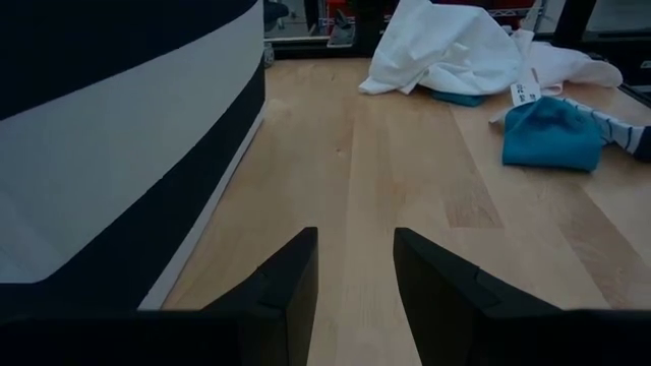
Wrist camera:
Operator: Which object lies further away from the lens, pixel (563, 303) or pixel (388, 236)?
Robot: pixel (388, 236)
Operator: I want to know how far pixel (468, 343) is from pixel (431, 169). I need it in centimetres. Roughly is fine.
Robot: 29 cm
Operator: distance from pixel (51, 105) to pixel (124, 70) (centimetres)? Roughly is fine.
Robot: 4 cm
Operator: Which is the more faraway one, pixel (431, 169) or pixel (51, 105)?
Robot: pixel (431, 169)
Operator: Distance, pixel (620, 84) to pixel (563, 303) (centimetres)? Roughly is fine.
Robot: 44 cm
